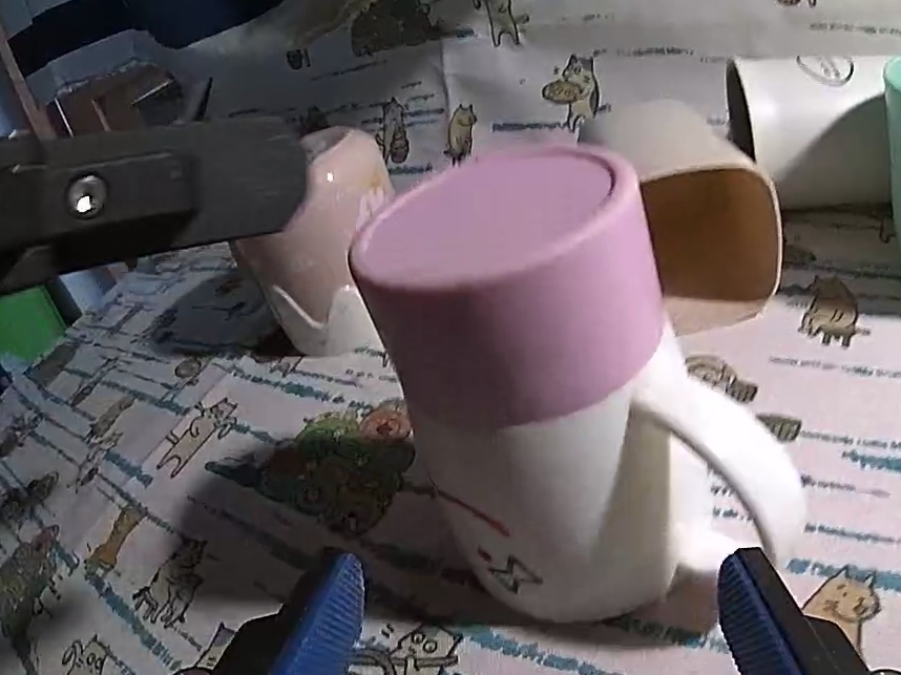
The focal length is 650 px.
Query: Should a gripper that must stay clear of the pale pink cup located at x=567, y=435 avoid moving left from the beige square cup located at x=712, y=212, as seen by the camera?
(A) no (B) yes
Result: B
Query: If the gripper were lined up over the pale pink cup located at x=567, y=435 but meant to reach the beige square cup located at x=712, y=212, which way should it shift in the image, left or right?
(A) right (B) left
Result: A
